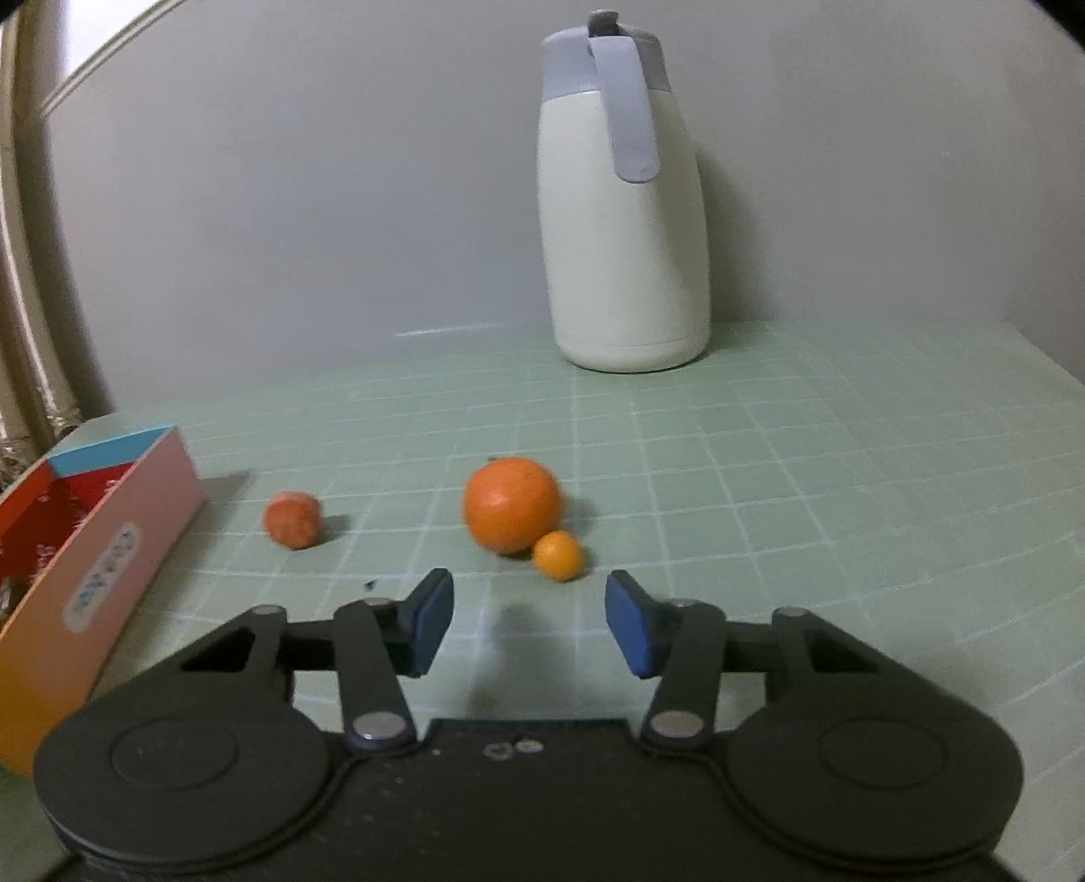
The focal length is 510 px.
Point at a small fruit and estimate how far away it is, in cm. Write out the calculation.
Position in the image: (559, 558)
Edges: (541, 538), (577, 574)
Span in pixels = sqrt((577 - 541)**2 + (574 - 538)**2) = 51 px
Physical span ~ 2.1 cm
Depth = focal length * physical span / span in pixels = 510 * 2.1 / 51 = 21.0 cm
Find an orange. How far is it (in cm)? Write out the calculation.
Position in the image: (510, 501)
Edges: (468, 529), (554, 478)
Span in pixels = sqrt((554 - 468)**2 + (529 - 478)**2) = 100 px
Physical span ~ 4.1 cm
Depth = focal length * physical span / span in pixels = 510 * 4.1 / 100 = 20.9 cm
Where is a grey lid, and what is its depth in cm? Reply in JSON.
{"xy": [570, 72], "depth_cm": 27.2}
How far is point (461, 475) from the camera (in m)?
0.28
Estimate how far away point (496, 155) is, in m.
0.41
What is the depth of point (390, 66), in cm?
36.7
